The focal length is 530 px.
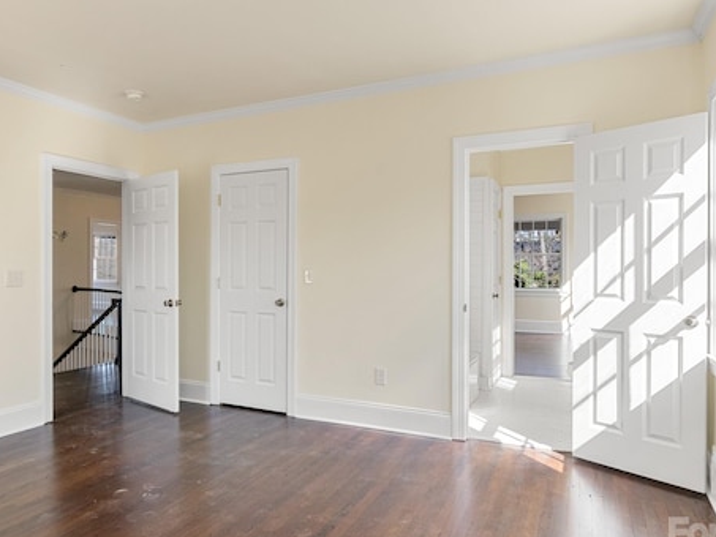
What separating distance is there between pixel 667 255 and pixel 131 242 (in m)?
4.20

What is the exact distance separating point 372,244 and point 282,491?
1.96m

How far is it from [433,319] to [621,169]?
1.56 m

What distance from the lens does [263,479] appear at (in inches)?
120

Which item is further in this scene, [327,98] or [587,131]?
[327,98]

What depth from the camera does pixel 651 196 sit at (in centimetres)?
313

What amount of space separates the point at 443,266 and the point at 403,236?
38 cm

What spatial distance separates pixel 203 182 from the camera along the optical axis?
4790mm

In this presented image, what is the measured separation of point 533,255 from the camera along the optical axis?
10.3 meters

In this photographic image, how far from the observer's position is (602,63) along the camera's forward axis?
3.49 metres

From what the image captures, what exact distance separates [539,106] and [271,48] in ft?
5.97

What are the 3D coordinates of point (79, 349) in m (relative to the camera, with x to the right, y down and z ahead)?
(-3.78, 1.11, 6.98)

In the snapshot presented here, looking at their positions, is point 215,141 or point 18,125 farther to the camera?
point 215,141

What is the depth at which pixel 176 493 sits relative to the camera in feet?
9.22

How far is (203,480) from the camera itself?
118 inches

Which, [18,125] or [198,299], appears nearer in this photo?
[18,125]

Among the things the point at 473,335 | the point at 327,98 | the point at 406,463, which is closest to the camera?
the point at 406,463

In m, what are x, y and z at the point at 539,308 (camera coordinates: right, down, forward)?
(3.43, 0.77, 10.30)

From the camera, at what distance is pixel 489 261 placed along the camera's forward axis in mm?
5556

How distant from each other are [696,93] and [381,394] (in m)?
2.82

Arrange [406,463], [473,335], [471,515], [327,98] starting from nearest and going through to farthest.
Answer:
1. [471,515]
2. [406,463]
3. [327,98]
4. [473,335]

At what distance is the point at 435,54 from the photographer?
11.5 ft

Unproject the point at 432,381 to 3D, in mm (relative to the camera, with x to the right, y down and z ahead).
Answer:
(542, 835, 3953)
